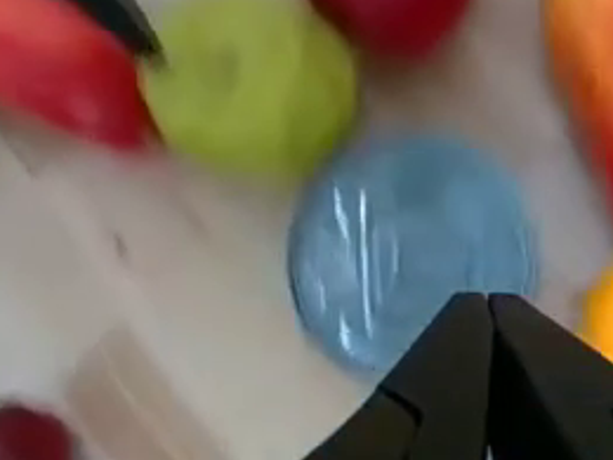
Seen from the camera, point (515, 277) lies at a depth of 24.1 centimeters.
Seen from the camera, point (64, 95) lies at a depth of 29.5 centimeters.
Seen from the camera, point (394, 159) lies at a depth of 25.8 centimeters.
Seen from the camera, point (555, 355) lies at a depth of 8.1 centimeters.
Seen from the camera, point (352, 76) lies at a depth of 27.1 centimeters.
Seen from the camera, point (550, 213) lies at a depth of 27.1 centimeters.
